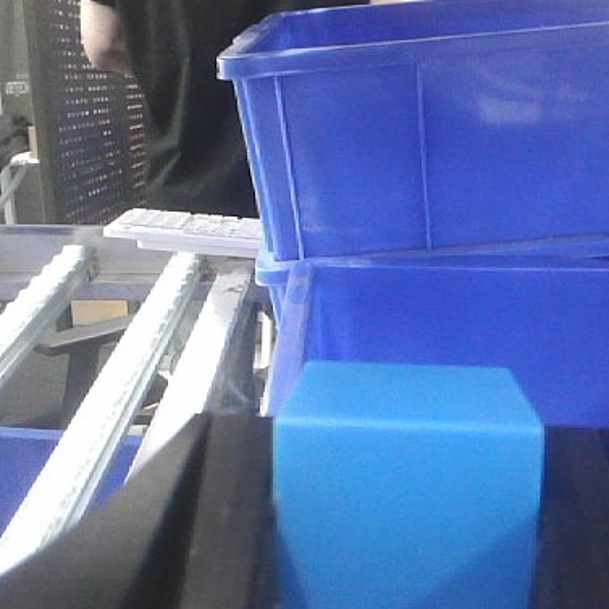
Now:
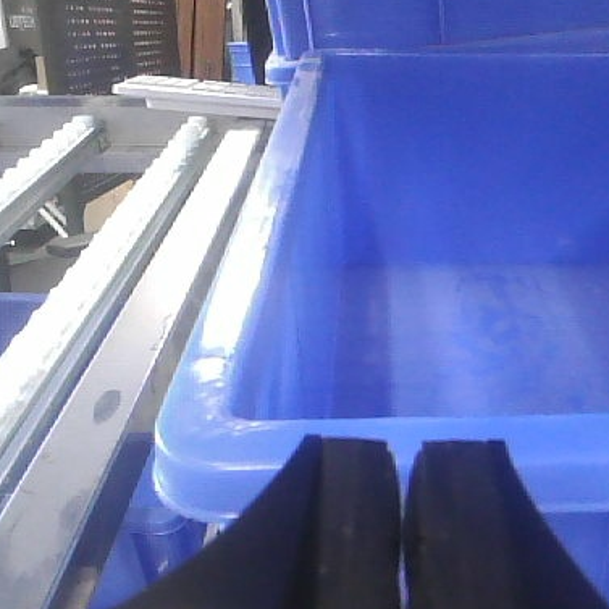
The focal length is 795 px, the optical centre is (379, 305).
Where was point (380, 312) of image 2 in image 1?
hidden
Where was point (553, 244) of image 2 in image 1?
hidden
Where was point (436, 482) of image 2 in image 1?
on the gripper
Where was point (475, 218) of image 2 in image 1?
hidden
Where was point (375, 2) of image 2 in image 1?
[363, 209]
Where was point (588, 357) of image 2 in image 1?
hidden
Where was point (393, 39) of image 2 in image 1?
[380, 242]
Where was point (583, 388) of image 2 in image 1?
out of view
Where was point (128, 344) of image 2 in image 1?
hidden
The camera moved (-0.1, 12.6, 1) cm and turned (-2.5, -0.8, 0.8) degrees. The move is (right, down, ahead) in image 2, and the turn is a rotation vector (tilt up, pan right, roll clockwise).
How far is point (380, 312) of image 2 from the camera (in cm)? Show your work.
In image 1: hidden, so can't triangulate
Depth by eye ≈ 57.9 cm
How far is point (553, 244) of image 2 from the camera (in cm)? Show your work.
In image 1: hidden, so can't triangulate
Depth by eye ≈ 64.1 cm
